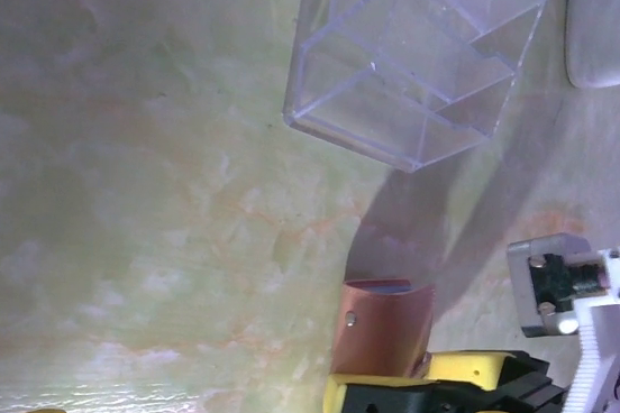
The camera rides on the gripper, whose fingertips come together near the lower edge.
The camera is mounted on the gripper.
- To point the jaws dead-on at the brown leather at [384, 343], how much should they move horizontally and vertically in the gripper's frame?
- The gripper should go 0.060 meters to the right and 0.075 meters down.
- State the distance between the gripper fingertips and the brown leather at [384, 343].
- I estimate 0.150 meters.
